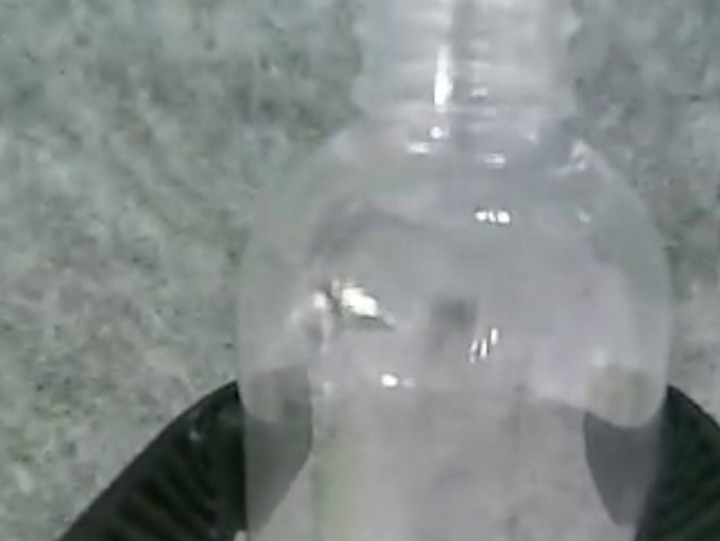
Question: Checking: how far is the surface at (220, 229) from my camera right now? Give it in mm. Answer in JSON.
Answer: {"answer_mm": 129}

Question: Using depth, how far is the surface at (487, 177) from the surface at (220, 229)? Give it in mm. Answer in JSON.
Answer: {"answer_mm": 36}

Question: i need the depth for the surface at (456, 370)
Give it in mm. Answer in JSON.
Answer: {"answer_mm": 117}

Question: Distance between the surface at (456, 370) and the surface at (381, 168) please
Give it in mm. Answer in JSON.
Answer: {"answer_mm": 25}

